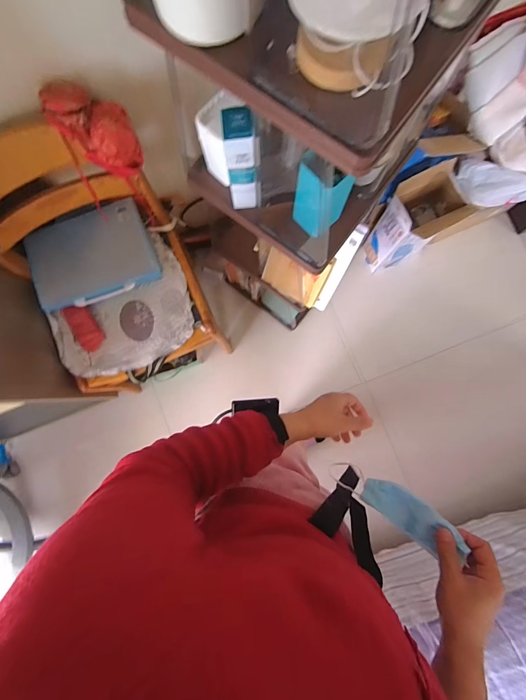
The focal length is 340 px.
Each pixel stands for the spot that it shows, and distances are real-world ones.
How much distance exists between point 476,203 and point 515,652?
3.906 feet

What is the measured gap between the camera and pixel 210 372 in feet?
4.724

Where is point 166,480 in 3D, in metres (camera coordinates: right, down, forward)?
(-0.085, 0.115, 0.288)

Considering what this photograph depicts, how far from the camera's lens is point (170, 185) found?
3.504ft

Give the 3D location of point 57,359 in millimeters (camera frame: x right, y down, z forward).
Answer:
(-590, 28, 939)

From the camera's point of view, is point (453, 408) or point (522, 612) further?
point (453, 408)

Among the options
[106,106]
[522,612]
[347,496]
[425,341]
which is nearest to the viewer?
[347,496]

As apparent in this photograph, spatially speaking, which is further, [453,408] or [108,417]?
[453,408]

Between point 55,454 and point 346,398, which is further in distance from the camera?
point 55,454

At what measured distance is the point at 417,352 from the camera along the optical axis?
5.754ft

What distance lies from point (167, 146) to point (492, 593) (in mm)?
1094

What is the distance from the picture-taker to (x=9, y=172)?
76.0cm

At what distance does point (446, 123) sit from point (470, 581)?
1208 millimetres

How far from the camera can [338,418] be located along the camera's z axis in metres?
0.475

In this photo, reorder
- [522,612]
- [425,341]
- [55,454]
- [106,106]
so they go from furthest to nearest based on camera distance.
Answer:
1. [425,341]
2. [55,454]
3. [522,612]
4. [106,106]

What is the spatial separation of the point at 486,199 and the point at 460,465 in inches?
50.01

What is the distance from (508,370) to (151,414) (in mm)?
1624

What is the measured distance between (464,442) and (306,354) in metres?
0.984

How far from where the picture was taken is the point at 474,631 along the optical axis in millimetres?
352

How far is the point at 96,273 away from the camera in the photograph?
0.992m

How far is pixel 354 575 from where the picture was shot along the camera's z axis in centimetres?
26.7

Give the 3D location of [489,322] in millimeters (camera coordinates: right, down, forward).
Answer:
(1036, -121, 1588)

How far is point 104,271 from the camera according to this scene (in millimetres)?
999
